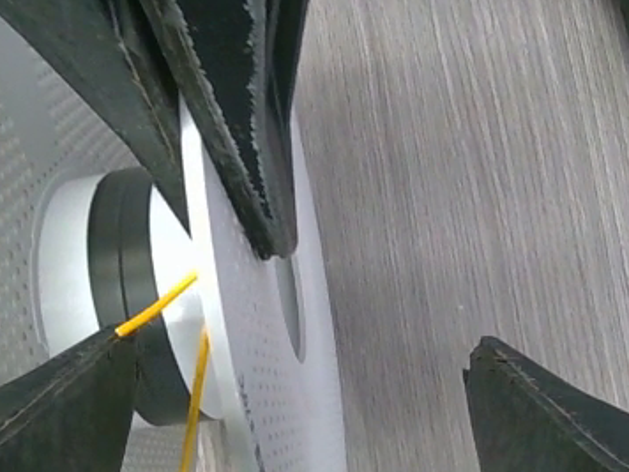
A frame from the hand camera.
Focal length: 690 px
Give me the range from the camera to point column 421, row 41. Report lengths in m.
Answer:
Around 0.338 metres.
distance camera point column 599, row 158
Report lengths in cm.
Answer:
I'd say 32.9 centimetres.
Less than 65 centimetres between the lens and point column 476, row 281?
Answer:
Yep.
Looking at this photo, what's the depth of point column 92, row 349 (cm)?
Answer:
Somewhere near 12.8 centimetres.
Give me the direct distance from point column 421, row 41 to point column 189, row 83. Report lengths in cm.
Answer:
Best guess: 24.8 centimetres.
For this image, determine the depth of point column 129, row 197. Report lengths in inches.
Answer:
Depth: 7.4 inches.
